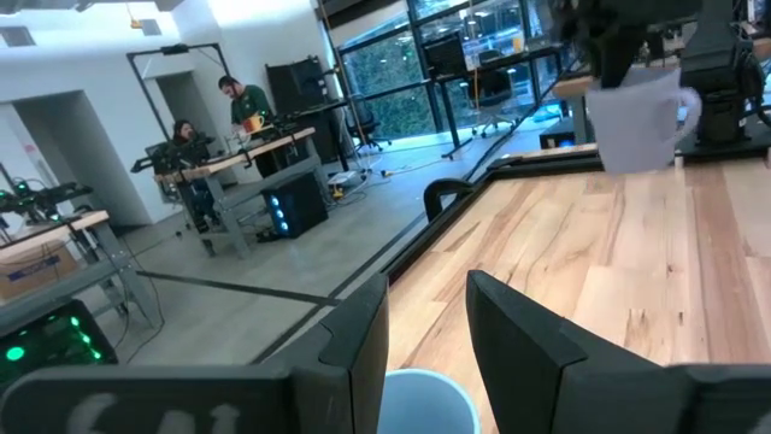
Operator: Distance of the mug at (633,109) from the gripper fingertips? Answer in centimeters.
Robot: The gap is 40.2 centimetres.
